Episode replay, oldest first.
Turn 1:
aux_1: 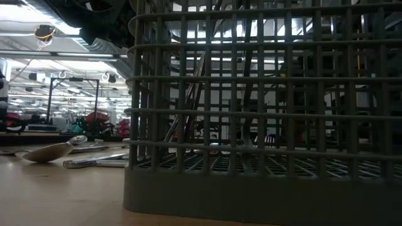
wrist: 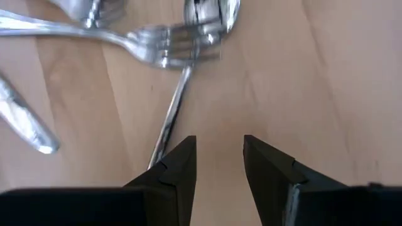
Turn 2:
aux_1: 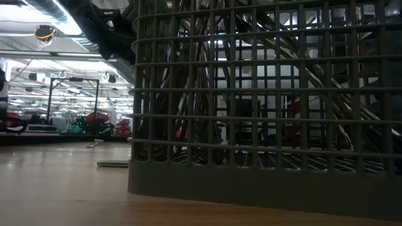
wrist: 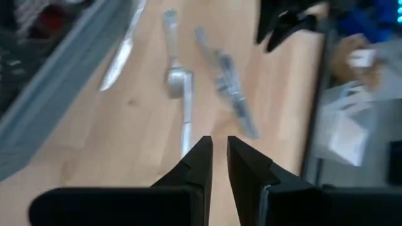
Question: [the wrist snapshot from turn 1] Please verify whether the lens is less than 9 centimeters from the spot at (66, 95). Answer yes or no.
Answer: No

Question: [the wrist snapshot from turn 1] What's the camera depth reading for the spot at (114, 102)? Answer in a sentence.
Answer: It's roughly 14.6 centimeters from the lens.

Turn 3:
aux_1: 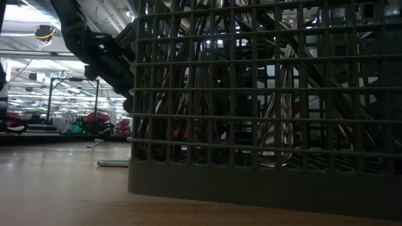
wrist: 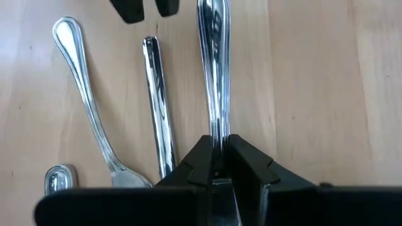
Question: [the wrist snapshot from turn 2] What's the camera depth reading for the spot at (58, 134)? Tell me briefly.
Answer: Close to 33.4 centimeters.

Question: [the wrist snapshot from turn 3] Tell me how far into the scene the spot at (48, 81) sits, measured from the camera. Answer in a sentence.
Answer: It's about 14.7 centimeters away.

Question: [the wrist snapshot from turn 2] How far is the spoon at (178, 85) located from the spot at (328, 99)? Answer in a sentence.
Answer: My estimate is 179.6 centimeters.

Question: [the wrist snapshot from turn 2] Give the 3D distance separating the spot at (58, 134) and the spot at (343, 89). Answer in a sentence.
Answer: That's roughly 202.2 centimeters.

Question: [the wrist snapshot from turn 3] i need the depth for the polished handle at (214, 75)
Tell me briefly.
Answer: Roughly 11.4 centimeters.

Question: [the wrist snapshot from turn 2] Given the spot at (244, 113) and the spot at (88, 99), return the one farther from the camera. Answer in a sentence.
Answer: The spot at (244, 113) lies farther out.

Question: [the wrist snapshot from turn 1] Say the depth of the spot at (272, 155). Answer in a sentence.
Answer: I'd say 7.9 centimeters.

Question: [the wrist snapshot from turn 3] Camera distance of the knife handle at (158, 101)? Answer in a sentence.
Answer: It's 12.2 centimeters away.

